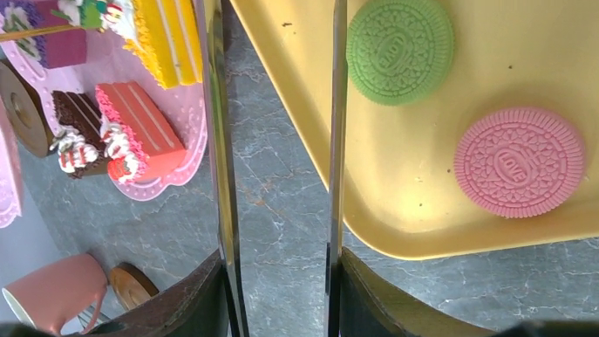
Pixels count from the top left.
1. Suppose a haze effect is added that grows stronger toward the bottom of the picture; which of the green macaron at pixel 401,30 or the pink mug looks hazier?
The pink mug.
2. If the robot finishes with the pink mug and moves on to the green macaron at pixel 401,30, is its sideways motion in the image to the right or left?
Right.
3. Which of the pink macaron at pixel 519,160 or the pink mug could the wrist camera touch with a longer straight move?
The pink mug.
4. If you had to nudge the pink macaron at pixel 519,160 out of the gripper's reach, which direction, left or right, in the camera frame would you nudge it?
Right.
5. From the camera's view, a person staring at the pink mug hears 'look at the green macaron at pixel 401,30'. Which way do they turn, right or left?
Right.
6. Suppose you trimmed away the right half of the picture. Would most of the pink macaron at pixel 519,160 remain?
No.
